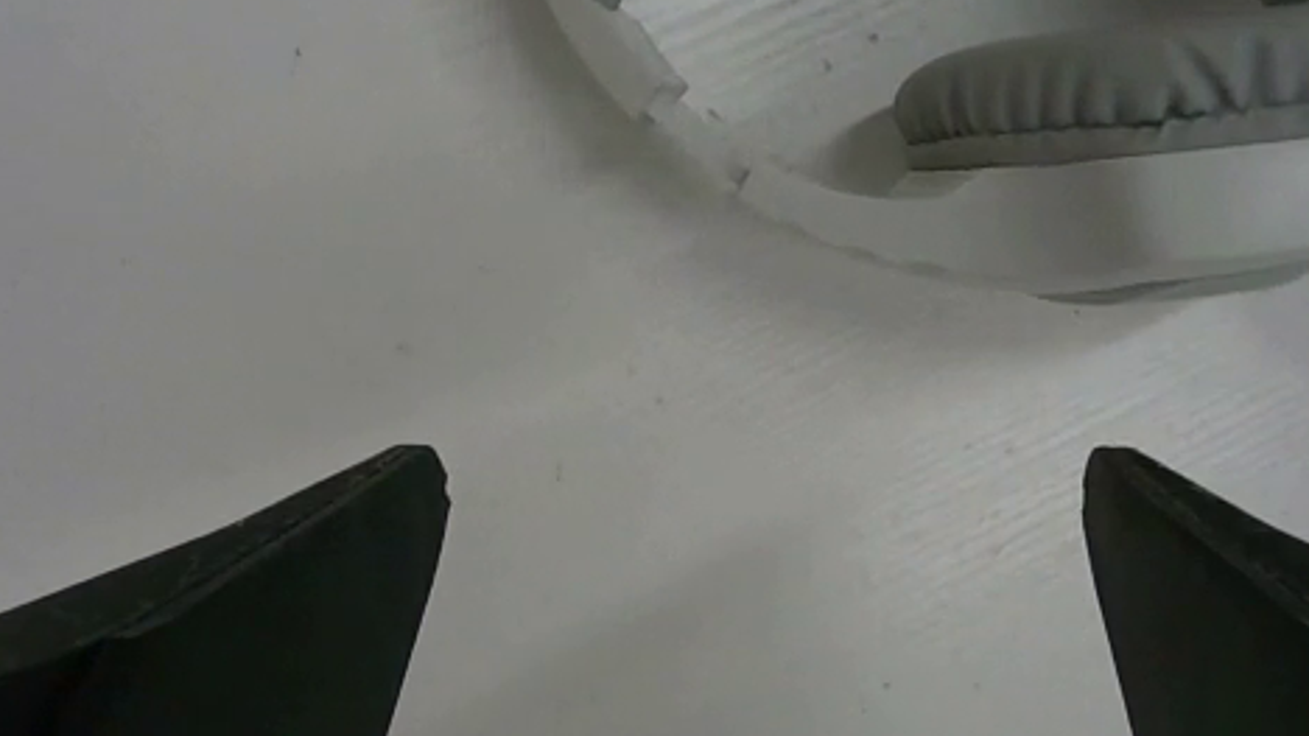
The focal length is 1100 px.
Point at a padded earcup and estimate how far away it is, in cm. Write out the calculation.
Position in the image: (1296, 71)
Edges: (1185, 27), (1199, 146)
Apparent size = √((1199 - 1185)² + (146 - 27)²) = 120 px
Real size ≈ 2.1 cm
Distance from the camera = focal length × real size / apparent size = 1100 × 2.1 / 120 = 19.2 cm
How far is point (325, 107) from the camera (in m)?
0.239
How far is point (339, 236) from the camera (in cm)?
24.3
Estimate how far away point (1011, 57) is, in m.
0.202
